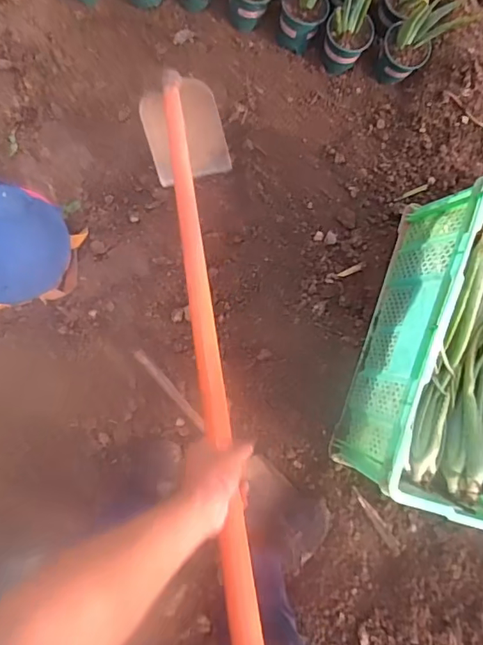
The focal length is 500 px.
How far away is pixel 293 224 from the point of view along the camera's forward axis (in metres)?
1.292

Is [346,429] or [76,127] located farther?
[76,127]

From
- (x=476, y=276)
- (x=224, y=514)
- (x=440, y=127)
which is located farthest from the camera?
(x=440, y=127)

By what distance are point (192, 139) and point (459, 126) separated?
0.773 m

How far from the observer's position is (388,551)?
1.179 metres

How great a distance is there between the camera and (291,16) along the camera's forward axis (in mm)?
1249

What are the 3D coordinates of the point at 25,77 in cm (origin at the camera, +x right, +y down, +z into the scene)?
(-53.8, -60.9, 123.1)

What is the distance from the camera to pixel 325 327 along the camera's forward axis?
1.248 meters

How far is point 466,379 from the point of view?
1102 millimetres

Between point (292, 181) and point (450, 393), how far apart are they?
65.5 centimetres

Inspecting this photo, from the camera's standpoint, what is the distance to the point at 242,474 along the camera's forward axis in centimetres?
56.5

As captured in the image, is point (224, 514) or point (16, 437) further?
point (16, 437)

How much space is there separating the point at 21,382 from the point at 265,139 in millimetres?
867

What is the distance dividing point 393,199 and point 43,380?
0.994m

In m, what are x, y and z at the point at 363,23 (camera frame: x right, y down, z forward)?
(0.311, -0.759, 1.254)

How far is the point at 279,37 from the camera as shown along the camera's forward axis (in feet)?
4.226

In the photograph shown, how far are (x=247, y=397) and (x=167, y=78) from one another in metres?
0.722

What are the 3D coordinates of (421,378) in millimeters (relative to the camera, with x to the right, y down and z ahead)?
(336, 104, 925)

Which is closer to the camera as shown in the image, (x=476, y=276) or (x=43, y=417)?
(x=476, y=276)

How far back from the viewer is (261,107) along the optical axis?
1.304 metres

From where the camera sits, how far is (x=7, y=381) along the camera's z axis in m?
1.189

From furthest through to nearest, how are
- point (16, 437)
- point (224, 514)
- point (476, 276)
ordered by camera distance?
1. point (16, 437)
2. point (476, 276)
3. point (224, 514)

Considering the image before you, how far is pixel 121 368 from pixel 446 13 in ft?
3.723
